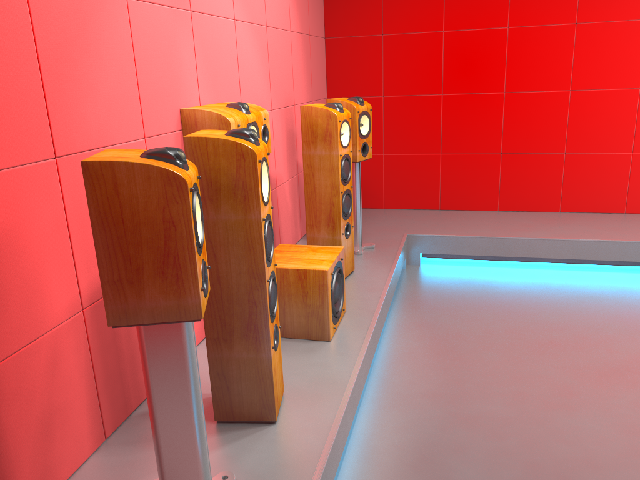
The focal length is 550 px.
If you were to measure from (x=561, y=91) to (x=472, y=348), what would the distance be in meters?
2.53

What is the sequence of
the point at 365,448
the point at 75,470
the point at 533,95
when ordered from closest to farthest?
the point at 75,470 → the point at 365,448 → the point at 533,95

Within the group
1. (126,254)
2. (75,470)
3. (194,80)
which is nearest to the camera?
(126,254)

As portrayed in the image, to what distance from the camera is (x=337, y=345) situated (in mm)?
2569

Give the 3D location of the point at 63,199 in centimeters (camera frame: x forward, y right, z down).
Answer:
(171, -79, -12)

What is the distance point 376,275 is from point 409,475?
1496 millimetres

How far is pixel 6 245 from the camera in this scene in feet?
4.93

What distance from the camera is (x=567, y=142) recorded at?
4533mm

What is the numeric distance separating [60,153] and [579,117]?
160 inches

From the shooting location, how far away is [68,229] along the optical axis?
1.74 metres

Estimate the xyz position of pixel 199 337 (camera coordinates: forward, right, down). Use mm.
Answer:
(2643, -574, 463)

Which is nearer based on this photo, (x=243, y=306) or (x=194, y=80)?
(x=243, y=306)

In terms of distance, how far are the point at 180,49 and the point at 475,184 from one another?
3.13m

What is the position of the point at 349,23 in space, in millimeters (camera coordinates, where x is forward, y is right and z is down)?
(4684, 251, -1830)

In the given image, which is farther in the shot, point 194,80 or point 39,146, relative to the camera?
point 194,80

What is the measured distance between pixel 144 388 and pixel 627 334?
8.45 ft

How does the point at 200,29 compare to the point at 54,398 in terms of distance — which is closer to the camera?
the point at 54,398

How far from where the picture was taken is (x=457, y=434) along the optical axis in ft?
7.57

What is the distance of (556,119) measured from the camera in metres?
4.50

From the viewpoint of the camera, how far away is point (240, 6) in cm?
298

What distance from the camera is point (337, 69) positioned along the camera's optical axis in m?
4.82

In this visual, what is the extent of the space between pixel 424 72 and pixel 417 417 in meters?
3.14

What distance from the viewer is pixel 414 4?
4517 mm
